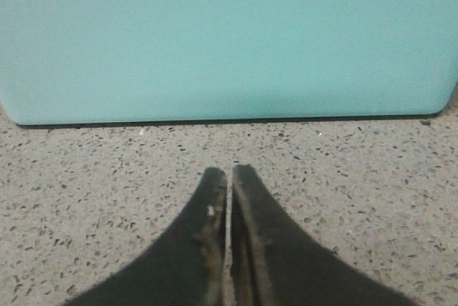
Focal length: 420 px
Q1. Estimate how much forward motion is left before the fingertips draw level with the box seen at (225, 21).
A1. 8.2 cm

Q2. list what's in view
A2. A pale turquoise box-like object, a speckled stone-like surface and dark gripper fingers.

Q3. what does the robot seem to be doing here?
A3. Possibly approaching an object to grasp it

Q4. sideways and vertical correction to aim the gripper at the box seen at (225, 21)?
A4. Right by 0.1 cm, up by 3.9 cm

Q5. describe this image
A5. A light teal, box-like object with rounded lower corners sits on a speckled grey surface, with a dark, blurry gripper pointing at it from the bottom of the frame.

